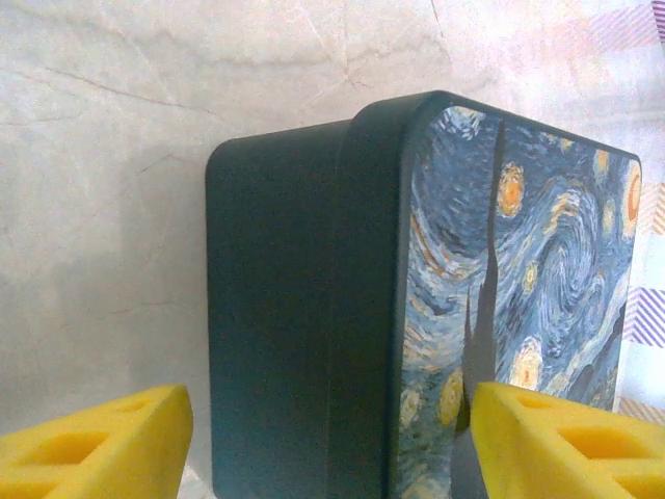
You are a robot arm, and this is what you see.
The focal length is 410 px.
[INFO] the Starry Night tin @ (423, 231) left or right of hand: right
